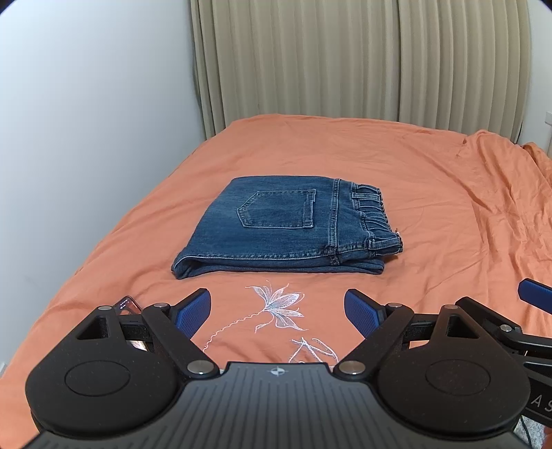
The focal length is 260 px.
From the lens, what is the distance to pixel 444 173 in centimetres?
60.6

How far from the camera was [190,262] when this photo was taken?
1.035 ft

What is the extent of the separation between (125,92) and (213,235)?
4.046ft

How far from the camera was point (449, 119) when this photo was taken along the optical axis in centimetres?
134.2

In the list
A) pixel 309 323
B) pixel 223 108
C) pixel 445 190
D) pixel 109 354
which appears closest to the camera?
pixel 109 354

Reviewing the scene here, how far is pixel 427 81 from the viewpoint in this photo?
1.262 metres

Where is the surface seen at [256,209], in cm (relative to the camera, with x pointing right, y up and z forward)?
(-2.3, 3.6, 39.4)

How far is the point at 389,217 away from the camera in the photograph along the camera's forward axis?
1.531ft

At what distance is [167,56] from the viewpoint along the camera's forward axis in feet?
4.263

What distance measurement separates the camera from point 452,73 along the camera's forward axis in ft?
3.764

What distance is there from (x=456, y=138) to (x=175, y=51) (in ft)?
5.748

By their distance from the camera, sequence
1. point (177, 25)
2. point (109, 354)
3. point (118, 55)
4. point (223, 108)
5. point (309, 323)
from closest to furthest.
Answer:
point (109, 354)
point (309, 323)
point (118, 55)
point (177, 25)
point (223, 108)

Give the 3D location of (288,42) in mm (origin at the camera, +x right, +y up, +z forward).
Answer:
(119, 1260, 1374)

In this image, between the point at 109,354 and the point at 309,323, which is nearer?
the point at 109,354

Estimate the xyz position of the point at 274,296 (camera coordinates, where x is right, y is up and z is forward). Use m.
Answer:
(0.005, -0.078, 0.311)

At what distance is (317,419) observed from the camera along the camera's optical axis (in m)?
0.044

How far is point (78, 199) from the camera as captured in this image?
90.0 centimetres

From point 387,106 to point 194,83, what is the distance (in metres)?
1.402

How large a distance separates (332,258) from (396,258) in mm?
128

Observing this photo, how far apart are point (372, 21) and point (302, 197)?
1.559m

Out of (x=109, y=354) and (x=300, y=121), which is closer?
(x=109, y=354)

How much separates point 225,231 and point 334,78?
157.2cm

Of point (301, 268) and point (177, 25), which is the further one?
point (177, 25)
